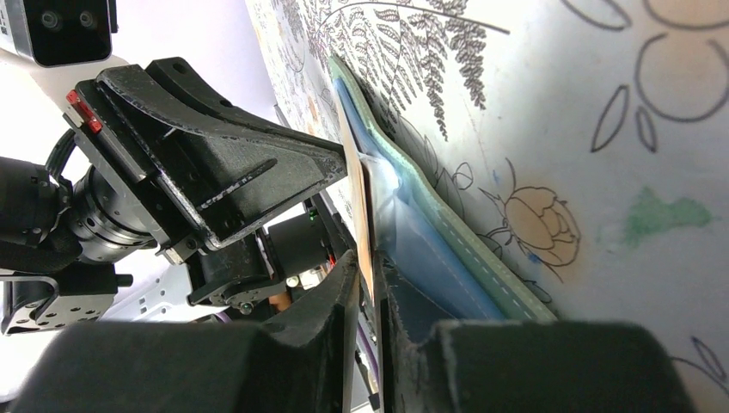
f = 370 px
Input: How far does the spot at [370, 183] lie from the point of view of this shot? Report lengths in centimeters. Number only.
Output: 13.4
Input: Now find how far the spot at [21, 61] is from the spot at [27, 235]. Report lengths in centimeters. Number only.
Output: 9.2
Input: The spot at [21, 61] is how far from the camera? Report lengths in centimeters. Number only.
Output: 17.2
